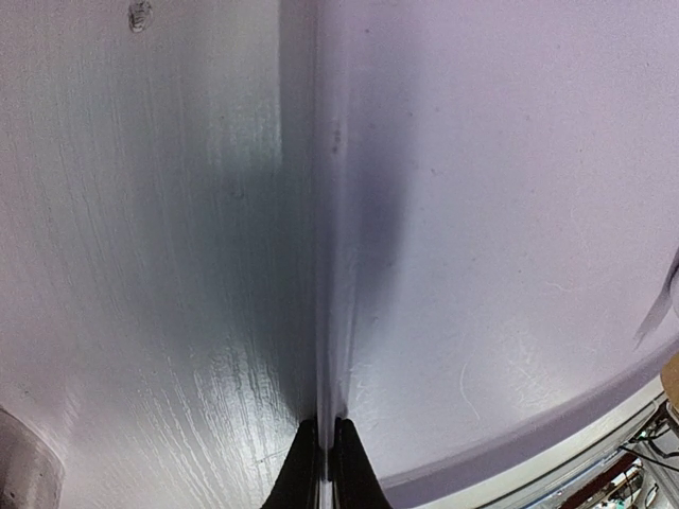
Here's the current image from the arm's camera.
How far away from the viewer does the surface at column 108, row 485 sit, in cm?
Somewhere near 9.6 cm.

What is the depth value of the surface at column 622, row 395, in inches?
Roughly 6.4 in.

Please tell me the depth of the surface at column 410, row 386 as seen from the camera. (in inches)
3.7 in or so.

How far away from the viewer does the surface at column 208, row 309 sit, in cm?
About 6.6 cm.

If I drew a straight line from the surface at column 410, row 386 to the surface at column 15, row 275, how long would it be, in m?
Estimated: 0.099 m.

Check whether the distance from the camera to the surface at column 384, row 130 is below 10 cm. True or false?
True.

